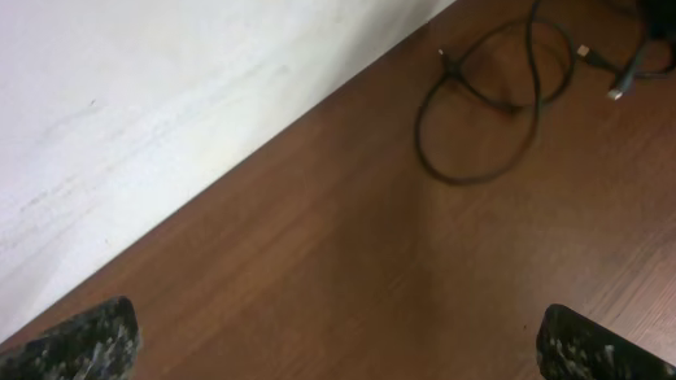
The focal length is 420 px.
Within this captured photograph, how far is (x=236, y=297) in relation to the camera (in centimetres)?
47.0

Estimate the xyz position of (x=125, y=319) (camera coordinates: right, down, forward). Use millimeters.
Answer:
(-45, 28, 91)

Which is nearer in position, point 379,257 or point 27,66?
point 27,66

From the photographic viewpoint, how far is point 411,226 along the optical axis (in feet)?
1.606

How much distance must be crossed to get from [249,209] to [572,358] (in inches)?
17.99

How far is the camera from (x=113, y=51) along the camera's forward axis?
0.322 metres

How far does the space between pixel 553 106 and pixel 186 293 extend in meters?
0.512

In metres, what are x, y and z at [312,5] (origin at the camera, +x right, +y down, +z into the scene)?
(-0.027, -0.194, 0.436)

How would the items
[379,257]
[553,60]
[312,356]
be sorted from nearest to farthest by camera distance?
1. [312,356]
2. [379,257]
3. [553,60]

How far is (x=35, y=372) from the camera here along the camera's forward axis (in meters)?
0.065

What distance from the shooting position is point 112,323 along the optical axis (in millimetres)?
86

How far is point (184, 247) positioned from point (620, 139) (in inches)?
21.69

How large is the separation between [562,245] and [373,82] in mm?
317

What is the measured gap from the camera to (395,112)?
0.560m

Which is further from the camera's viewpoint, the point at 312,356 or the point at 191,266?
the point at 191,266

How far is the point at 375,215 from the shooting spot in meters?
0.499

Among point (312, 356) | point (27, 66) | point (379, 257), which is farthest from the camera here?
point (379, 257)

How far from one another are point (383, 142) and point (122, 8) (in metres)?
0.329

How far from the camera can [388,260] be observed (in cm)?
47.5

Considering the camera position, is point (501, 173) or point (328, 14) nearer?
point (328, 14)

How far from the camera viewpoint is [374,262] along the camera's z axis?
475 mm

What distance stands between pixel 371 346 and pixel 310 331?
65 mm

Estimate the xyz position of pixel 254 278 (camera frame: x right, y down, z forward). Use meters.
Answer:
(-0.093, 0.099, 0.478)
